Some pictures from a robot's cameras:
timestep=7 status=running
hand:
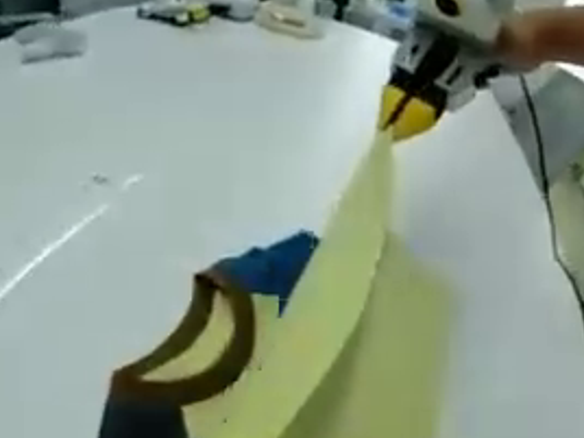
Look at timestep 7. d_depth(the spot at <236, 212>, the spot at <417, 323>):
6 centimeters
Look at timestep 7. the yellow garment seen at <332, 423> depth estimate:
29 centimeters
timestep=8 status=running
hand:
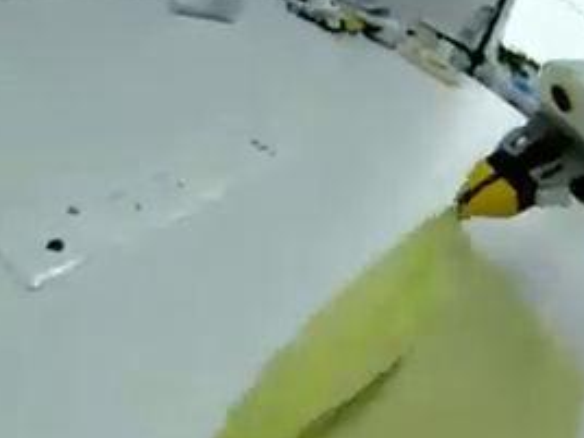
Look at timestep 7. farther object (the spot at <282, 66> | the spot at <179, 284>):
the spot at <282, 66>
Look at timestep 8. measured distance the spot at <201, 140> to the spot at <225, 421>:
26 centimeters
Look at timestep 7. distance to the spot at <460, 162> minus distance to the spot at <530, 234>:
13 centimeters
